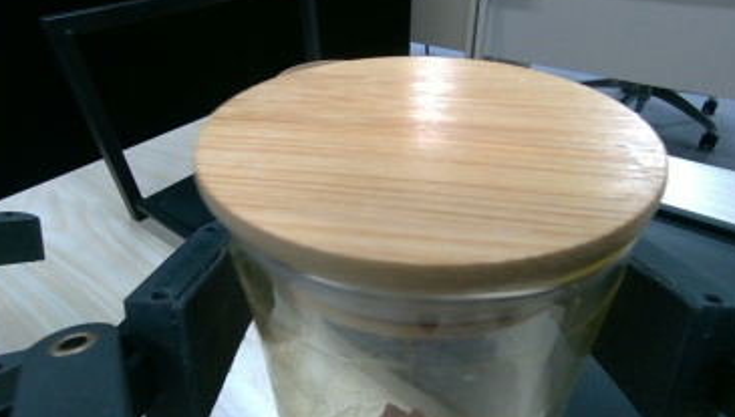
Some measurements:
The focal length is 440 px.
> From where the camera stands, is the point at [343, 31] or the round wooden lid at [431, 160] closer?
round wooden lid at [431, 160]
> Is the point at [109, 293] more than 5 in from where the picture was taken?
yes
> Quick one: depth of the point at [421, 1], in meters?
1.733
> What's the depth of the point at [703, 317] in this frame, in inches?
2.5
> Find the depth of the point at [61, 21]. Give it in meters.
0.239
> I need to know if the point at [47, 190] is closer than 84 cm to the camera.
yes
